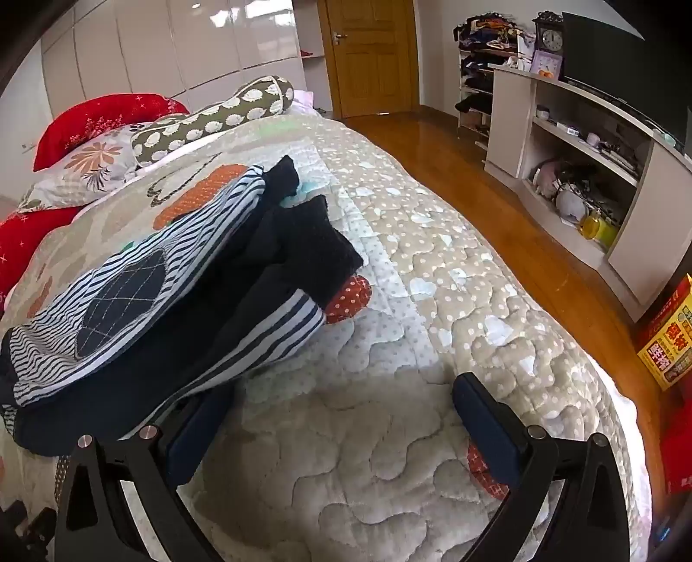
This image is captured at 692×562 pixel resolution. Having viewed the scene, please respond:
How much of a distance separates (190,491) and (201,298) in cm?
9.2

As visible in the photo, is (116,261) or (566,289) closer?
(116,261)

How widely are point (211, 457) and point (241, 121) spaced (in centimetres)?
61.7

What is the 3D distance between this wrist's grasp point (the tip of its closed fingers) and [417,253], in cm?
8.1

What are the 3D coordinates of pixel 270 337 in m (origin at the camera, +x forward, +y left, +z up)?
(0.095, 0.026, -0.014)

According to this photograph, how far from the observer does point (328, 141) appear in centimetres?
28.1

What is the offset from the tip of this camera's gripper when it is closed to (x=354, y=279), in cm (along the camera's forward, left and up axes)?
(1.1, -0.6, 4.6)

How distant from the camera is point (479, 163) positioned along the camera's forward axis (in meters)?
1.37

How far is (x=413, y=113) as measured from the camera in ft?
7.55

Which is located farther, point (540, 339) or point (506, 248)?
point (506, 248)

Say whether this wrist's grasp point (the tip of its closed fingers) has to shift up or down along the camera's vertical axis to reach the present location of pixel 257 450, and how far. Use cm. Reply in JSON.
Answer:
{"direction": "down", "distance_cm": 2.3}

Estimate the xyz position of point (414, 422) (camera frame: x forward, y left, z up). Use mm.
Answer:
(90, -27, -47)

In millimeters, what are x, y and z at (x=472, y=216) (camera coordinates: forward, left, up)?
(1020, -572, 358)

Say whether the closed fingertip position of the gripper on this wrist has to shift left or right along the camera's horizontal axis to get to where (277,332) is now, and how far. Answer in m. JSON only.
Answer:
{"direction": "left", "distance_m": 0.025}

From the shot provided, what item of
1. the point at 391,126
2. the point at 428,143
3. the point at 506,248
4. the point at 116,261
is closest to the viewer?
the point at 116,261

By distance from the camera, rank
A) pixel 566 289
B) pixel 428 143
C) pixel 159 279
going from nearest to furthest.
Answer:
pixel 159 279 < pixel 566 289 < pixel 428 143

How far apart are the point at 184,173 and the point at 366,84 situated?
2.63 m

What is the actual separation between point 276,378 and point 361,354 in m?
0.04

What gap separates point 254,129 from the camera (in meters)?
0.39

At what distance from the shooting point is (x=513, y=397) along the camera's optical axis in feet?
0.30

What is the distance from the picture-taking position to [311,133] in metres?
0.32

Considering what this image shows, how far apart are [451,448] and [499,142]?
1514 millimetres

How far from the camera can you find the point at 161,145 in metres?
0.43

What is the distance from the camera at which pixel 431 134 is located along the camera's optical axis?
177.7 cm

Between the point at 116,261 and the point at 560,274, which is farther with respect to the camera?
the point at 560,274

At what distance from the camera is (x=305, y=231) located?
116 mm

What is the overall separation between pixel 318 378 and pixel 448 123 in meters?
2.63
